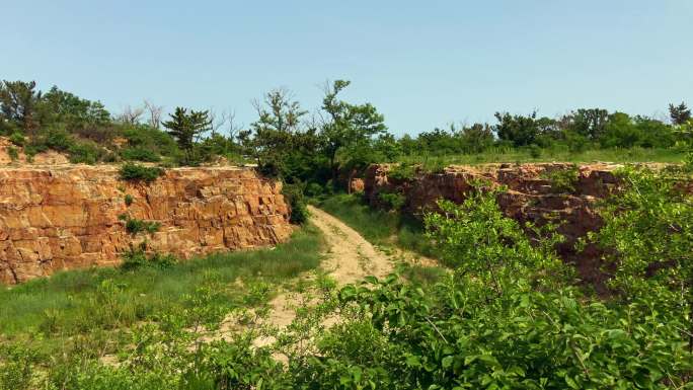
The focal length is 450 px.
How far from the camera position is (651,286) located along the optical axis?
14.7 ft

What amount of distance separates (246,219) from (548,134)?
72.5 ft

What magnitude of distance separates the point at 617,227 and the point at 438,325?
3.22m

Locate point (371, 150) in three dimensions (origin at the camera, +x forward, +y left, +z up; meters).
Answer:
(29.78, -1.64, 2.95)

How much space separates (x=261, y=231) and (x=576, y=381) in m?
19.6

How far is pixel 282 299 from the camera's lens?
15.9 metres

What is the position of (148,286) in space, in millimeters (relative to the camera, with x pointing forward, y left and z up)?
(16203, 7134, -3284)

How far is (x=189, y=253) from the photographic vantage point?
19.7 meters

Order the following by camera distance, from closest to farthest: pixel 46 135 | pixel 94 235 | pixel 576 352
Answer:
pixel 576 352 < pixel 94 235 < pixel 46 135

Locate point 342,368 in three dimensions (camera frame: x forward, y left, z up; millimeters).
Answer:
(3484, 27, -1342)

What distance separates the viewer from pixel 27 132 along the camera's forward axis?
29.1 m

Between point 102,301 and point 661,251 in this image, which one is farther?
point 102,301

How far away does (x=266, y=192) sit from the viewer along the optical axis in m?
22.4

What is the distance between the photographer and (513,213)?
63.0ft

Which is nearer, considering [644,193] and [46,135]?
[644,193]

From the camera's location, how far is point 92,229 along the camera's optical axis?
18.3 meters

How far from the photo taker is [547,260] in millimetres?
4953

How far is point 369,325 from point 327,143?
27086mm

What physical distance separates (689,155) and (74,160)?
89.4 feet

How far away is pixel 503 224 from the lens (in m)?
5.04

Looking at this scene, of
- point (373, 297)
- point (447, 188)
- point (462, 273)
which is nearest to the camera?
point (373, 297)

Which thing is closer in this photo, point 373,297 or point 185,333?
point 373,297

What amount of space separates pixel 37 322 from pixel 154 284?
13.8ft
